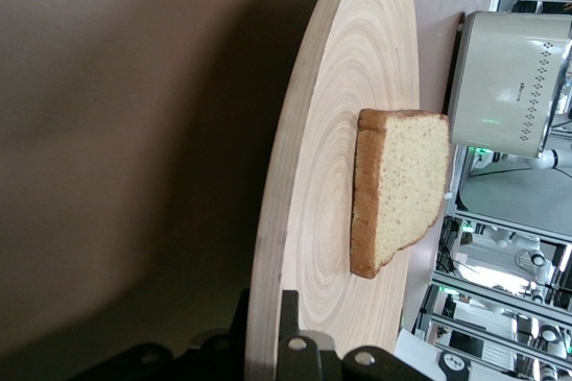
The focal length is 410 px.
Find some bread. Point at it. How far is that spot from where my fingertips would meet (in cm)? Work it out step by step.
Where the fingertips would meet: pixel (269, 314), depth ≈ 16.4 cm
Bread: pixel (401, 164), depth ≈ 25.0 cm
Forward = object depth - fingertip depth = 25.0 - 16.4 = 8.6 cm
Right of the fingertips ≈ 7.6 cm
Down from the fingertips ≈ -6.0 cm
Straight-line distance = sqrt(forward^2 + right^2 + down^2) = sqrt(8.6^2 + 7.6^2 + (-6.0)^2) = 13.0 cm
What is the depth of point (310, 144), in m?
0.178
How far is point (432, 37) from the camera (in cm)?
53.6
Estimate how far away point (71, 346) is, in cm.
12.4
